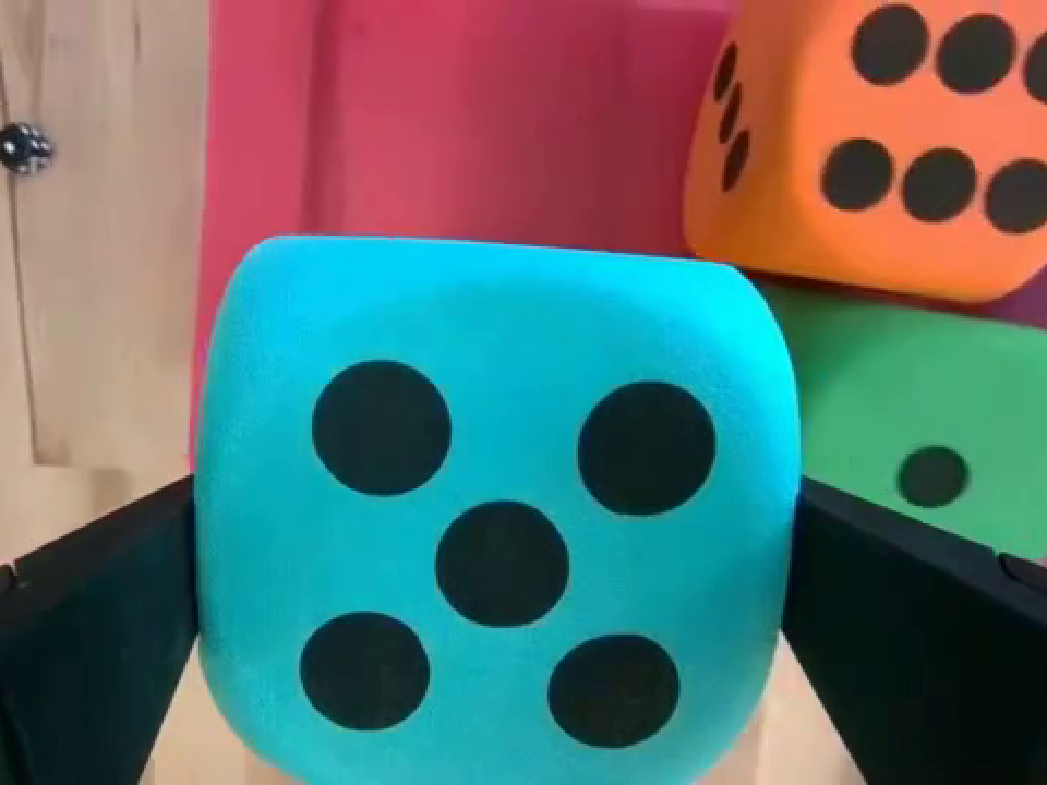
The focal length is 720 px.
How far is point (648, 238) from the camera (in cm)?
25.3
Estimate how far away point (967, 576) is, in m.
0.070
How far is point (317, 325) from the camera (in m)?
0.086
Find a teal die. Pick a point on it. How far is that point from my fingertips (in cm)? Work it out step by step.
Where the fingertips would meet: pixel (498, 510), depth ≈ 10.9 cm
Teal die: pixel (500, 450), depth ≈ 8.8 cm
Ahead = object depth - fingertip depth = 8.8 - 10.9 = -2.1 cm
Right of the fingertips ≈ -0.2 cm
Down from the fingertips ≈ -1.1 cm
Total distance = √(ahead² + right² + down²) = √((-2.1)² + (-0.2)² + (-1.1)²) = 2.4 cm
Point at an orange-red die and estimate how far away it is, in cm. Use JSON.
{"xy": [910, 121], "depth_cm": 16.4}
